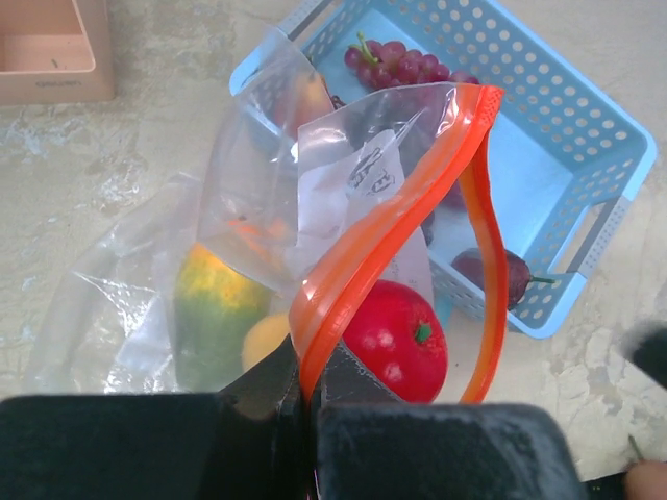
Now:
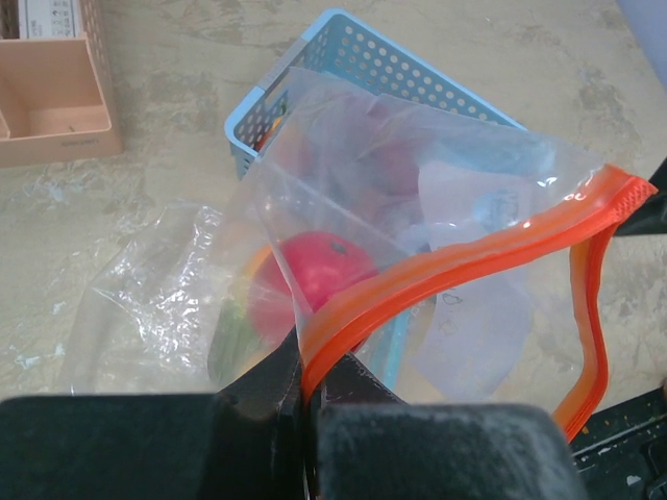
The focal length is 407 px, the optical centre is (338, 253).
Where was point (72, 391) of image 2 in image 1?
[38, 381]
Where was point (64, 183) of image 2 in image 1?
[42, 132]
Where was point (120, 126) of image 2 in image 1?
[113, 64]
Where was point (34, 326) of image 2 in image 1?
[0, 302]
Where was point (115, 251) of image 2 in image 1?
[98, 223]
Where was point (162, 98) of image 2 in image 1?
[167, 31]
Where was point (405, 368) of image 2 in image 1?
hidden
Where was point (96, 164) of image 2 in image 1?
[82, 110]
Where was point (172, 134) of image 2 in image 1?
[176, 80]
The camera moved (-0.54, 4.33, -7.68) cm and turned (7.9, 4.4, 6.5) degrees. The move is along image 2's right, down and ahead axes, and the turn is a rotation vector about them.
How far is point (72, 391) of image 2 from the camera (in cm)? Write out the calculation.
Match in image 1: (38, 381)
Lens distortion: small
Without the rotation = (38, 381) rotated by (-7.9, -4.4, -6.5) degrees = (-13, 497)
Parallax in y = 497 - 391 = 106 px
Pixels from centre = 497 - 253 = 244 px
Depth = (focal length · move down - pixels from centre · move ahead) / parallax = (407 · 4.33 - 244 · (-7.68)) / 106 = (1762.31 - (-1873.92)) / 106 = 3636.23 / 106 = 34.3 cm
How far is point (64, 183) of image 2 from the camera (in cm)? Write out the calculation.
Match in image 1: (42, 132)
Lens distortion: small
Without the rotation = (42, 132) rotated by (-7.9, -4.4, -6.5) degrees = (-9, 222)
Parallax in x = -9 - 64 = -73 px
Pixels from centre = -9 - 338 = -347 px
Depth = (focal length · move right - pixels from centre · move ahead) / parallax = (407 · (-0.54) - (-347) · (-7.68)) / (-73) = (-219.78 - 2664.96) / (-73) = -2884.74 / (-73) = 39.5 cm
